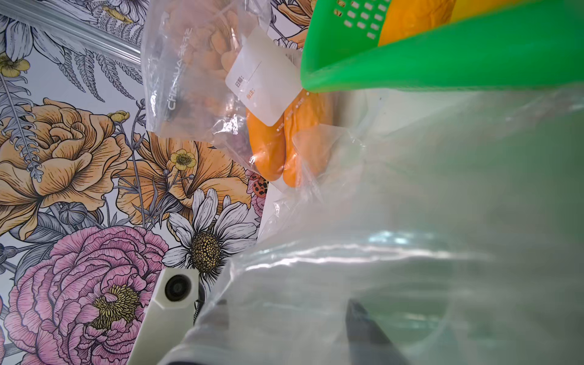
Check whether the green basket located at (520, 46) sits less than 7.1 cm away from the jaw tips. no
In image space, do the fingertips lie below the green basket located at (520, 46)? yes
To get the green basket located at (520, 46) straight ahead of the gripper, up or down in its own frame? up
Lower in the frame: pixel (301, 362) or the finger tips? pixel (301, 362)
